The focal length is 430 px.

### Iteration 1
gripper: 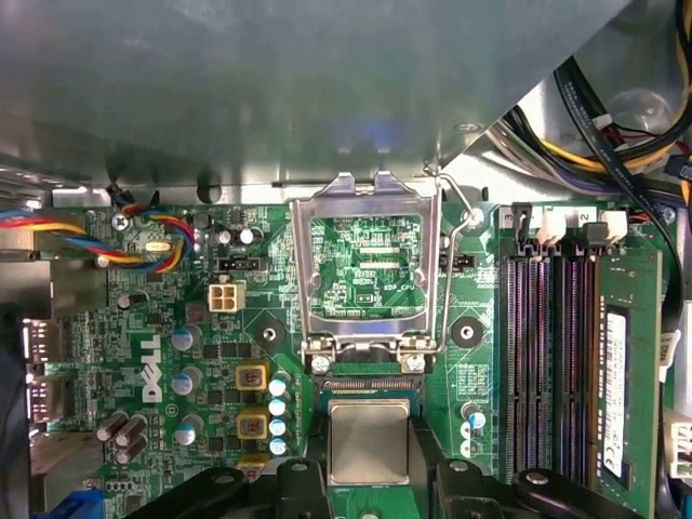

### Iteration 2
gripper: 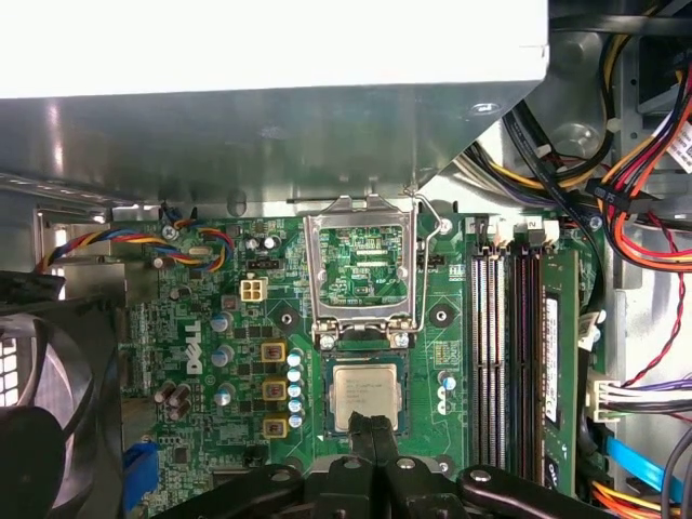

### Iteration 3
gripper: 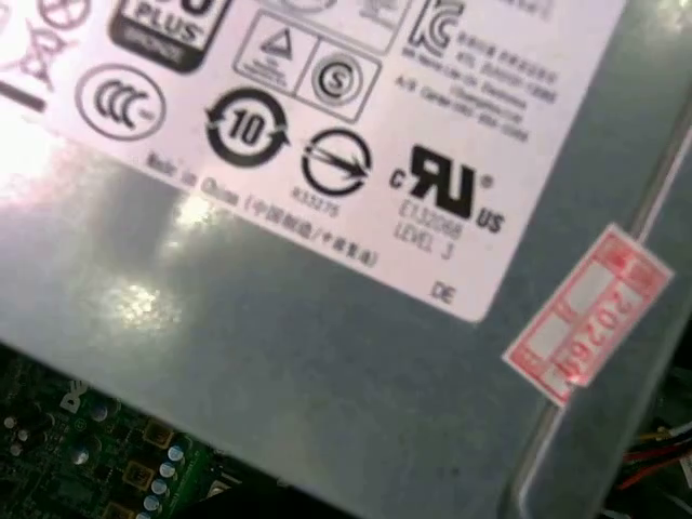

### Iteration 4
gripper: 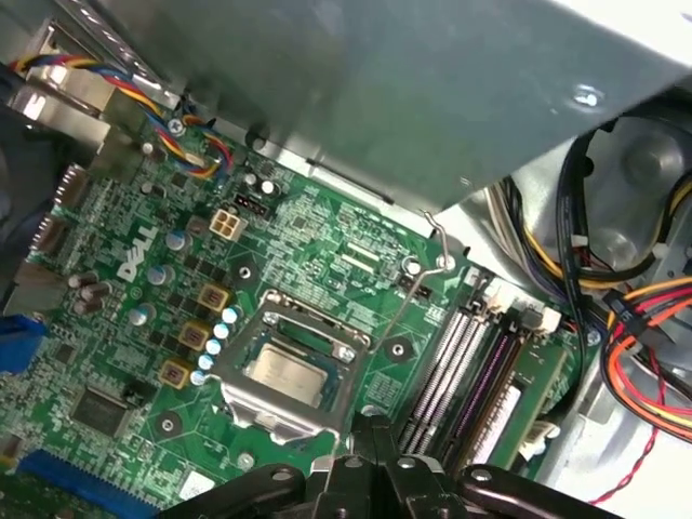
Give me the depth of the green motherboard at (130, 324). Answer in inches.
7 inches

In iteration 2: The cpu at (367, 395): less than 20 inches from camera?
yes

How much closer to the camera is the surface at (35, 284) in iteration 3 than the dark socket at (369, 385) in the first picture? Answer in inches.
5 inches

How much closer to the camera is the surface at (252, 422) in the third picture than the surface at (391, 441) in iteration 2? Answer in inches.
4 inches

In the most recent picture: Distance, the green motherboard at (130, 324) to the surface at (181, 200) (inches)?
2 inches

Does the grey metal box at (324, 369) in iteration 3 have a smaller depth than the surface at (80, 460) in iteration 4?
yes

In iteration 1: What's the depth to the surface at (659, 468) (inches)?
5 inches

